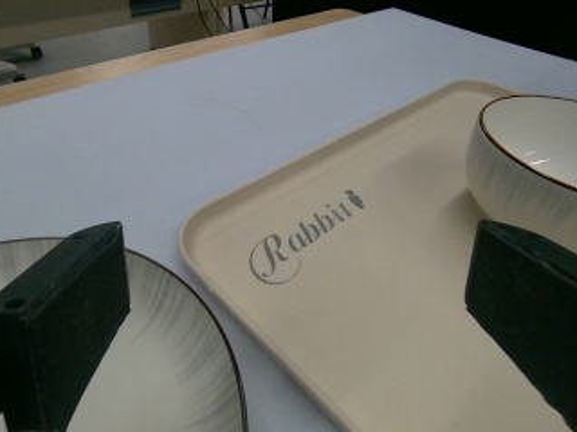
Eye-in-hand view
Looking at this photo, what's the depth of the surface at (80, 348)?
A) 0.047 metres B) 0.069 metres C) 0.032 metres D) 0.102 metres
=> B
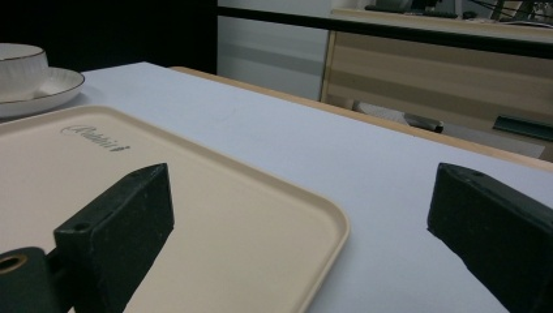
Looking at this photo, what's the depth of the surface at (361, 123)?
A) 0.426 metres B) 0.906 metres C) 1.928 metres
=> A
